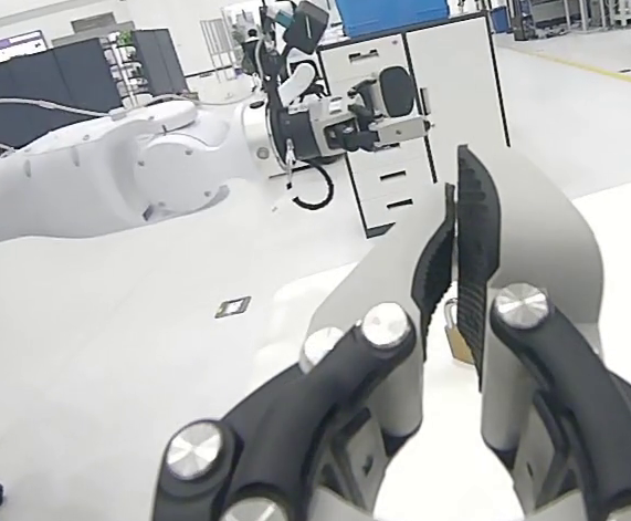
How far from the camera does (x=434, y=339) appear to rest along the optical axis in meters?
0.500

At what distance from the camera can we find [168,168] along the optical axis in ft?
1.720

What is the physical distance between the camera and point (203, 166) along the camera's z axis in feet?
1.712

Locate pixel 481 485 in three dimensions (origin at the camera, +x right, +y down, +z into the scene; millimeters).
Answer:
(107, 143, 345)

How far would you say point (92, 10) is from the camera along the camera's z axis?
5907 mm

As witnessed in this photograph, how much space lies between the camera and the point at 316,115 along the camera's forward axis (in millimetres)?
513

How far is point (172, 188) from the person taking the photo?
0.533m

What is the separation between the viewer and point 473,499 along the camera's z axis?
13.39 inches

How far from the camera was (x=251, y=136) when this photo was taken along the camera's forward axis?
511 millimetres

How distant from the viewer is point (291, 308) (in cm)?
66.0
